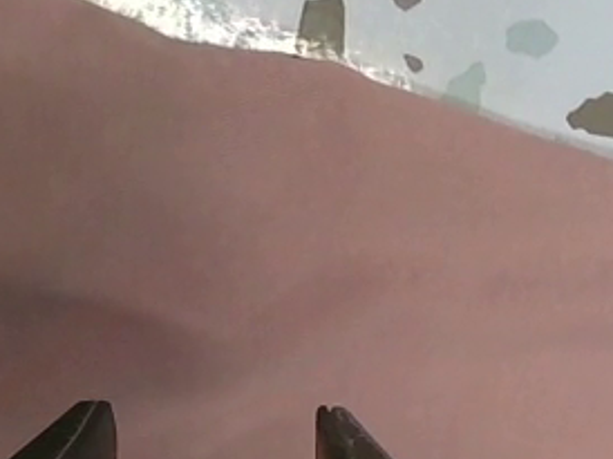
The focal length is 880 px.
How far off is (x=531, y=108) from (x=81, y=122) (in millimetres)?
104

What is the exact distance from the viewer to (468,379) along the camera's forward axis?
0.219 meters

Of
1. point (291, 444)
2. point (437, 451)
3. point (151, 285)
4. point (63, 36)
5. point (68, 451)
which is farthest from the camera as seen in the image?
point (437, 451)

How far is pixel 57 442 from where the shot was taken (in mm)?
117

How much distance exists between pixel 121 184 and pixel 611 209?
0.395ft

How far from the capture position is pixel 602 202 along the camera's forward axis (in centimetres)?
21.6

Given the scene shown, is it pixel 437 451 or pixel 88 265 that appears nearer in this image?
pixel 88 265

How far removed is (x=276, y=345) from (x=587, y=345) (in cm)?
9.0

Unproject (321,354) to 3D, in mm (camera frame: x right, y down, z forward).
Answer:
(3, 29, 198)

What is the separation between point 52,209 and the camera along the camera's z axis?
0.536 ft

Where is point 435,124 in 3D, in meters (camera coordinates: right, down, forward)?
(0.028, -0.023, 0.193)

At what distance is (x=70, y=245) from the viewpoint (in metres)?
0.166

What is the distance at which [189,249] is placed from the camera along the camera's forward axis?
17.8cm

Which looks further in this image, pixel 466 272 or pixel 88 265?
pixel 466 272

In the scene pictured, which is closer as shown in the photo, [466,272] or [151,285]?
[151,285]

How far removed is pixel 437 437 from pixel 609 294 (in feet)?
0.192

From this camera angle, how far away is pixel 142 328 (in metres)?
0.177

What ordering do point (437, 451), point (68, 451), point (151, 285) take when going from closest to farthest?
1. point (68, 451)
2. point (151, 285)
3. point (437, 451)

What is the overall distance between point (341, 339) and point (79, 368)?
61 millimetres

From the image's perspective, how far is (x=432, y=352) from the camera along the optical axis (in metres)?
0.212

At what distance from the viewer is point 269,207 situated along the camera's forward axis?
0.602ft

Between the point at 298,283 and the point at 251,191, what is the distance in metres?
0.024

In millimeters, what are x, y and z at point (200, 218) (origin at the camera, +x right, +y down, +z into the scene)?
(-22, -2, 178)
